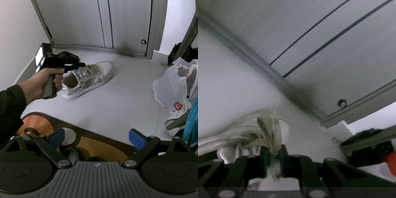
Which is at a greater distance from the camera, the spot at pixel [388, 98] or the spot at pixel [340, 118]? the spot at pixel [340, 118]
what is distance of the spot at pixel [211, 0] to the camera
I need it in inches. 12.0 inches
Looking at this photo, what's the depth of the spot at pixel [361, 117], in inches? 18.9 inches
